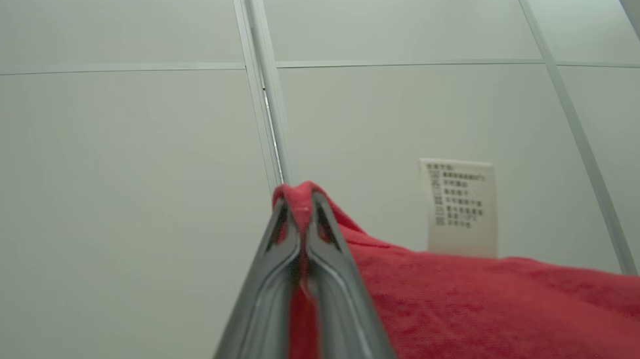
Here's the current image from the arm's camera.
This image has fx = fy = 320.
Input: Which one's further back, pixel x=624, y=0 or pixel x=42, y=198? Answer in a sentence.
Output: Pixel x=624, y=0 is deeper.
Input: Pixel x=535, y=69 — depth? Tell me briefly.
Output: 98.8 centimetres or so.
Input: Who's farther from the camera here, pixel x=64, y=184 or pixel x=533, y=125? Answer in a sentence.
Output: The farther one is pixel x=533, y=125.
Input: How far does pixel x=6, y=120 lie from the point of view of this shot? Tell me briefly.
Output: 57.4 centimetres, roughly.
Input: At what distance from the camera does pixel x=24, y=273 appear? Tell me briefly.
Output: Looks like 52.1 centimetres.
Input: What is the true 3D distance from pixel x=24, y=273 to pixel x=535, y=69? Tell me briefly.
Output: Somewhere around 135.4 centimetres.
